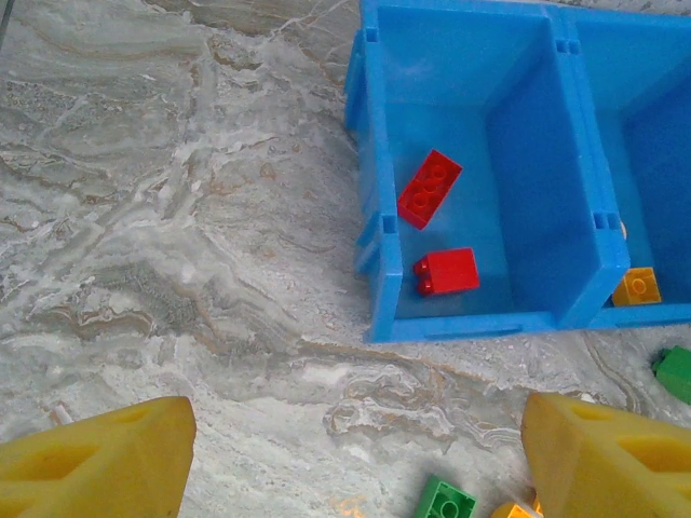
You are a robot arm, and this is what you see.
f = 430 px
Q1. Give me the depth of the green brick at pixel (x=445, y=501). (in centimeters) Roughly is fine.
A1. About 31 centimeters.

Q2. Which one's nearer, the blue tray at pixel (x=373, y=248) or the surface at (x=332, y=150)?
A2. Pretty sure it's the blue tray at pixel (x=373, y=248).

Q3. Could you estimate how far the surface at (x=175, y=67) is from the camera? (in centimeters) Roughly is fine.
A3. It's 38 centimeters away.

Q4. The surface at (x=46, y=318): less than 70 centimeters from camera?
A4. Yes

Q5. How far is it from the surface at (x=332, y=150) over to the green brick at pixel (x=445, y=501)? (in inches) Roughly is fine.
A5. My estimate is 12 inches.

